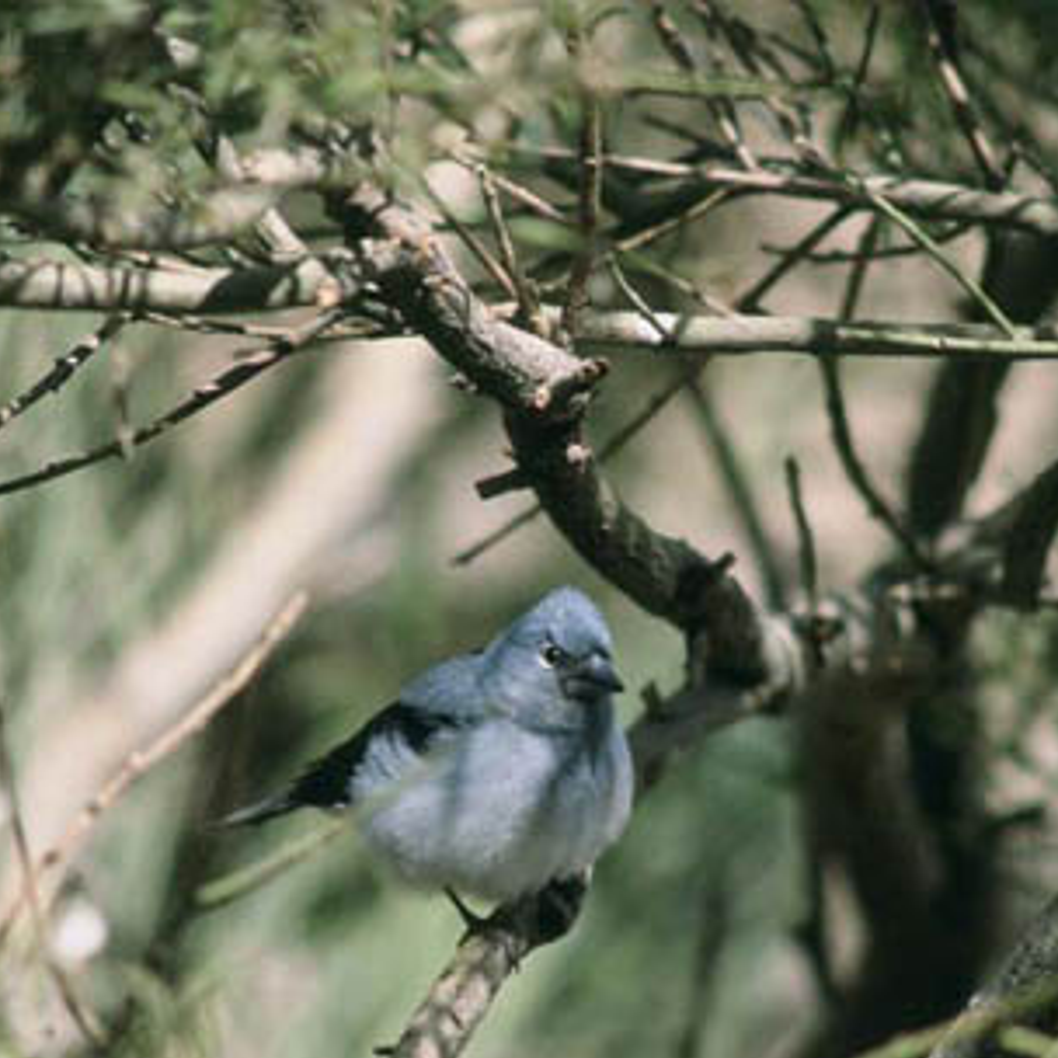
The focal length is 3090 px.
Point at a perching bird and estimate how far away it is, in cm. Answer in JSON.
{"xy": [488, 763], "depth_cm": 119.1}
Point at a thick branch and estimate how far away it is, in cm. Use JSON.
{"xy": [558, 440], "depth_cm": 92.1}
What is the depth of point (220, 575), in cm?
156.4
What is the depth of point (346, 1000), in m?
1.39
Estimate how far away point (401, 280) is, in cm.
84.5
